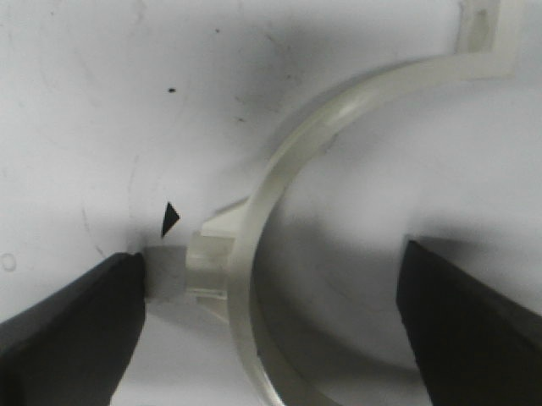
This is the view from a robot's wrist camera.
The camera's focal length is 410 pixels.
Operator: what depth is the spot at pixel (264, 61) at
No need to be exact.
Robot: about 11cm
Operator: I want to know how far the spot at pixel (254, 312) is from the camera. No need to be exact.
Robot: about 12cm
Operator: Let me know the depth of the spot at pixel (31, 216). No need to be exact.
Robot: about 12cm
Operator: how far the spot at pixel (468, 92) from the spot at pixel (264, 61)
No need to be exact.
Robot: about 6cm
